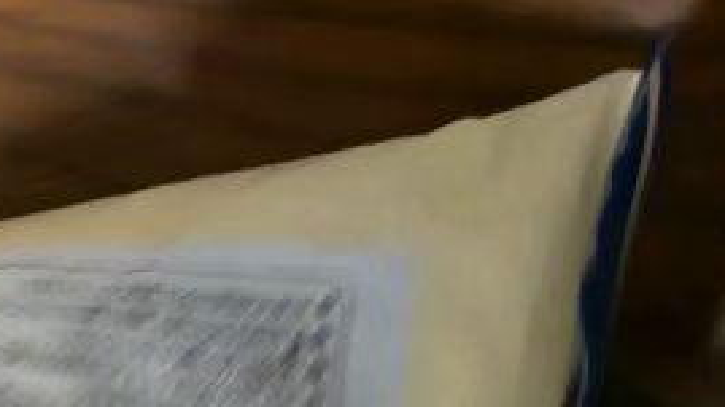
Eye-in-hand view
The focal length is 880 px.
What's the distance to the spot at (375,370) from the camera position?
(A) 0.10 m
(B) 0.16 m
(A)
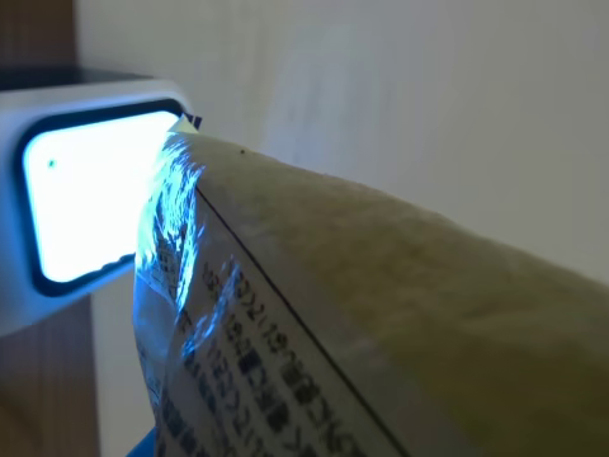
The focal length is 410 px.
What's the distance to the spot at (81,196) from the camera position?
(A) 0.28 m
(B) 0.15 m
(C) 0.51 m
(B)
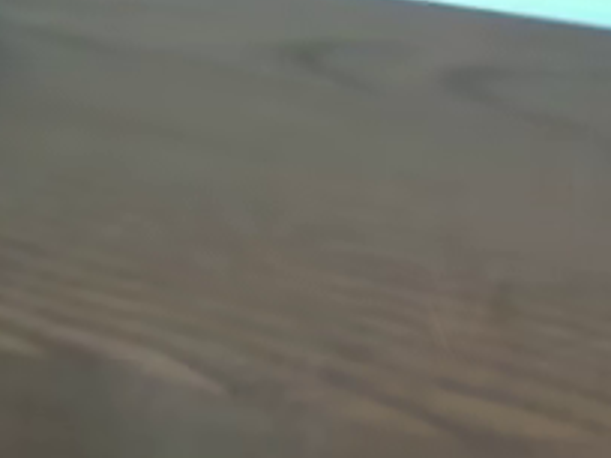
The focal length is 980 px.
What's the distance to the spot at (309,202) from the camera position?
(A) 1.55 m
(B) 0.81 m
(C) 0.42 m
(C)
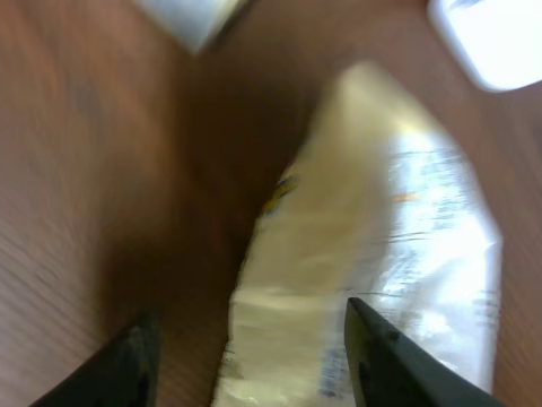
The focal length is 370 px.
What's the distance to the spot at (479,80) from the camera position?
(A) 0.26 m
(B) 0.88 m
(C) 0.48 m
(A)
